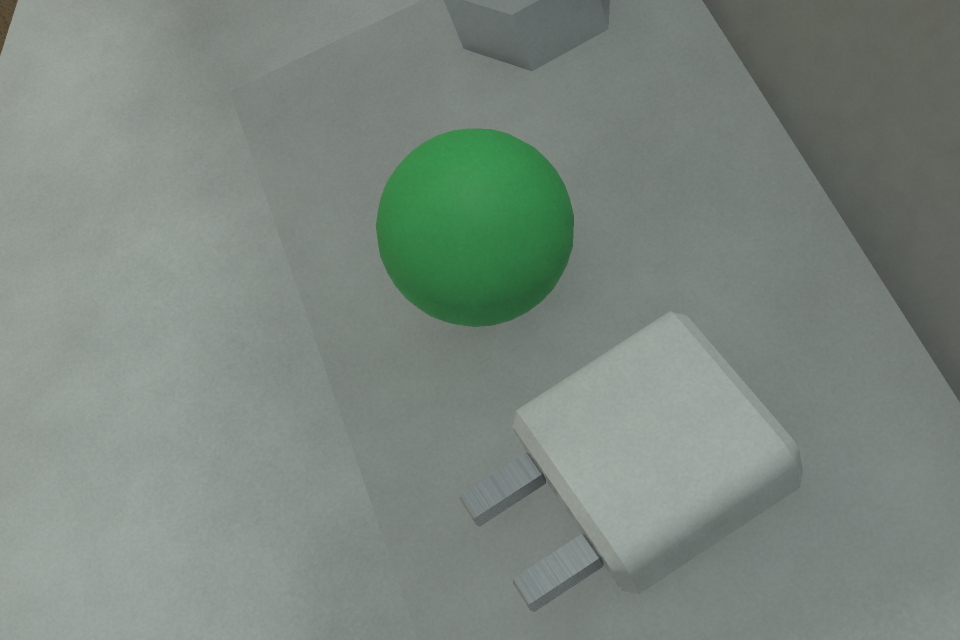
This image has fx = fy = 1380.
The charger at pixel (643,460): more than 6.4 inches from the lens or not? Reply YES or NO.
YES

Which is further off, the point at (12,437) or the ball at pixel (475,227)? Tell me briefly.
The point at (12,437) is further.

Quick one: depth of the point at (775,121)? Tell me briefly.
Looks like 12.6 inches.

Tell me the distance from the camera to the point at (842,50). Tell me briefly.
About 9.7 inches.

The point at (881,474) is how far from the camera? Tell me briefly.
Roughly 10.5 inches from the viewpoint.

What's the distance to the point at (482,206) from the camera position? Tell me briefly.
10.9 inches.

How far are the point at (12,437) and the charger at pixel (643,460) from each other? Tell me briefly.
About 6.3 inches.

